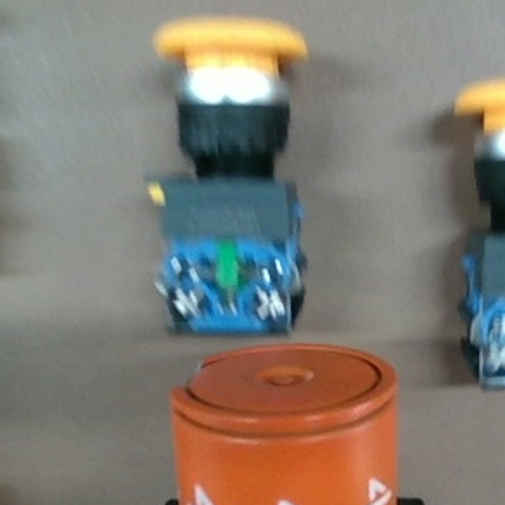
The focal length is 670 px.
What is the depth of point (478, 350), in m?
0.175
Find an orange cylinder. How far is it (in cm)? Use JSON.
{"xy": [284, 426], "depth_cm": 11.2}
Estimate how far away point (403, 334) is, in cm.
20.0
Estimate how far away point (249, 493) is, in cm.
11.5
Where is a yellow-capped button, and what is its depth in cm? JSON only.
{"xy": [206, 42], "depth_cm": 16.0}
